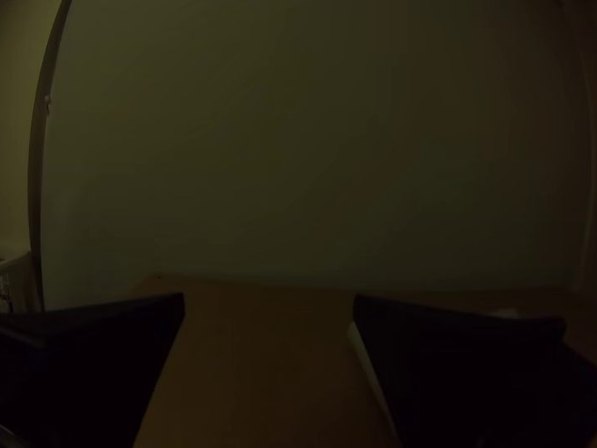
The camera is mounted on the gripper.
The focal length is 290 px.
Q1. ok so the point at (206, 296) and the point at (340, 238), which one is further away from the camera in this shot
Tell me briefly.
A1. It would be the point at (340, 238).

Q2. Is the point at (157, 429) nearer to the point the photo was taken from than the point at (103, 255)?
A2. yes

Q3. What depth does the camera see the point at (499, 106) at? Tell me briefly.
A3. That's 582 mm.

